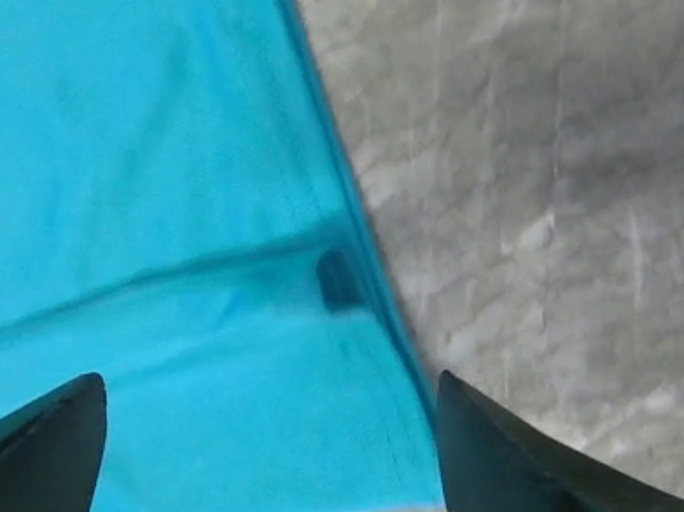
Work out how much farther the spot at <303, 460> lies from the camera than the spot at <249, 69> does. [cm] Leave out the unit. 4.1
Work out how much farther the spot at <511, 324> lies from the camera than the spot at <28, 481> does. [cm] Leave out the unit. 11.1
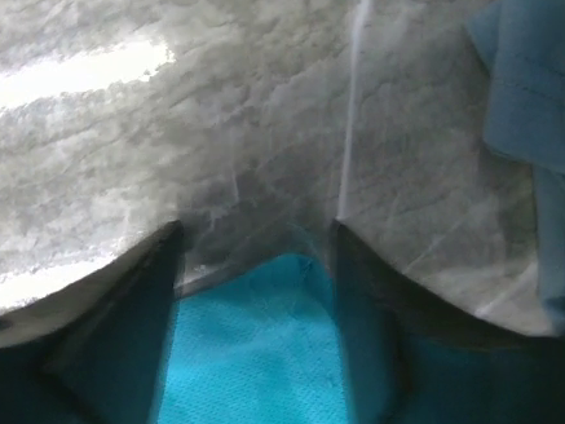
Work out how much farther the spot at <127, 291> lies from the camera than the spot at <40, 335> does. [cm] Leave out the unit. 2.5
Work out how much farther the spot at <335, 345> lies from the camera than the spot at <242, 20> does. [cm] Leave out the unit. 3.5
